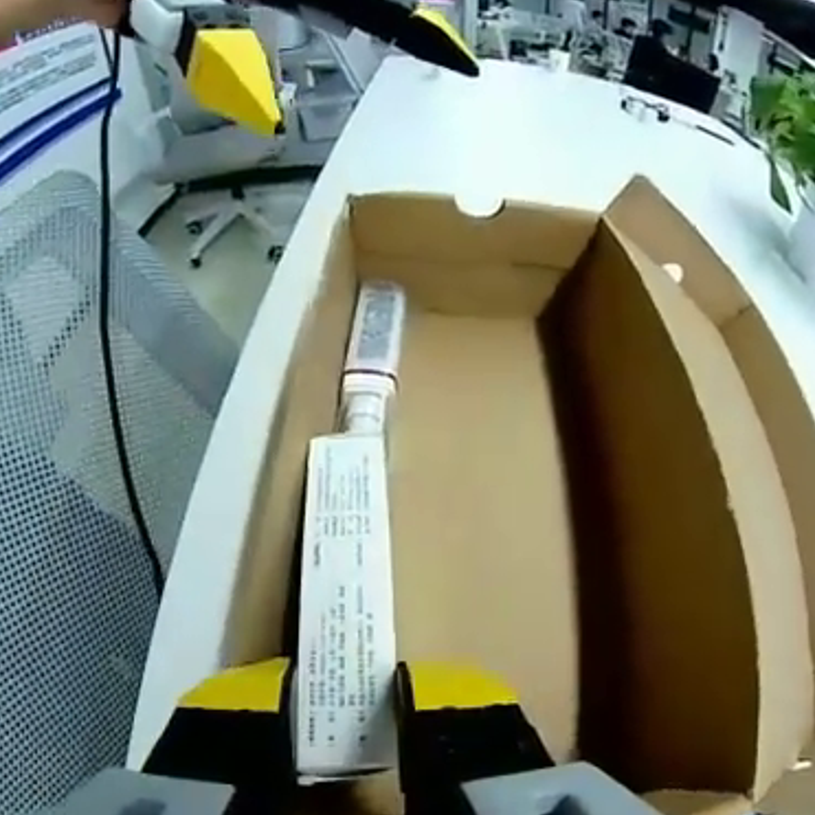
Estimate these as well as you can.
> Is the white carton at pixel (348, 653) sitting left or right of the brown cardboard shoe box at pixel (620, 517) in the photo?
left
> Compared with 1.1 cm, is the white carton at pixel (348, 653) wider? Yes or no?
yes
> Is the white carton at pixel (348, 653) farther from or closer to the camera than the brown cardboard shoe box at pixel (620, 517)? State which.
closer
> In the image, to move the white carton at pixel (348, 653) to the brown cardboard shoe box at pixel (620, 517), is the direction down or up?
up
